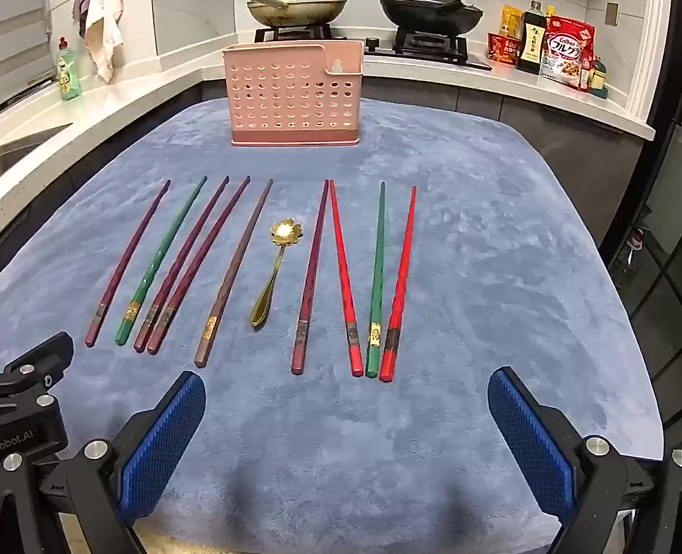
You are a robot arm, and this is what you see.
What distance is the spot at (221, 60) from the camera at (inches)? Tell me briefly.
The spot at (221, 60) has a depth from the camera of 32.6 inches.

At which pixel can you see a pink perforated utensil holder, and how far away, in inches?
(295, 93), 16.2 inches

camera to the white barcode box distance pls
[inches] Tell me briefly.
I'd need a view that shows the white barcode box, and this one doesn't.

